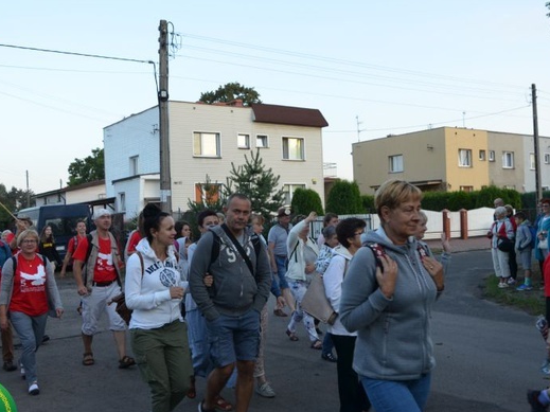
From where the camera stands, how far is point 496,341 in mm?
8517

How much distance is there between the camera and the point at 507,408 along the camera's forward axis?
563 centimetres

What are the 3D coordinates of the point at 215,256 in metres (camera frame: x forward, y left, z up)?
(5.15, 0.49, -0.42)

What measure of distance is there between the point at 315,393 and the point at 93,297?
338 centimetres

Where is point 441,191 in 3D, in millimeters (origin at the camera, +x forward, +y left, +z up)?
(39128, -10739, 959)

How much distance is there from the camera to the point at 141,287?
4980 millimetres

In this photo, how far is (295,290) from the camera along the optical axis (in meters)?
8.90

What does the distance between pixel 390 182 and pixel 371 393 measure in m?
1.12

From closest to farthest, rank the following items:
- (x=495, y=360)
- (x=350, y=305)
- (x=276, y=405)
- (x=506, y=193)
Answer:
(x=350, y=305)
(x=276, y=405)
(x=495, y=360)
(x=506, y=193)

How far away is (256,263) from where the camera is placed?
5390mm

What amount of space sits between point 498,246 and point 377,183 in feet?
118

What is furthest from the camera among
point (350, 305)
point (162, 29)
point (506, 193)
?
point (506, 193)

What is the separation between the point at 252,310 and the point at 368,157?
145 ft

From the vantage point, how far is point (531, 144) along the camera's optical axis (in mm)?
46680

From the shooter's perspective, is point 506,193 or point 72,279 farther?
point 506,193

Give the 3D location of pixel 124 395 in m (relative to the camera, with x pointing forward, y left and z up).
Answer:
(6.76, 1.62, -2.05)

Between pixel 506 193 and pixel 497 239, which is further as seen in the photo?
pixel 506 193

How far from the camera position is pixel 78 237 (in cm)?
882

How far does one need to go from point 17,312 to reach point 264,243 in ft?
11.1

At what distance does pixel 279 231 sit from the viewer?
1055 centimetres

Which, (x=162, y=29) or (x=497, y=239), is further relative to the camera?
(x=162, y=29)

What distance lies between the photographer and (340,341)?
5.42m

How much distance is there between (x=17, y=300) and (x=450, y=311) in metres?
7.37
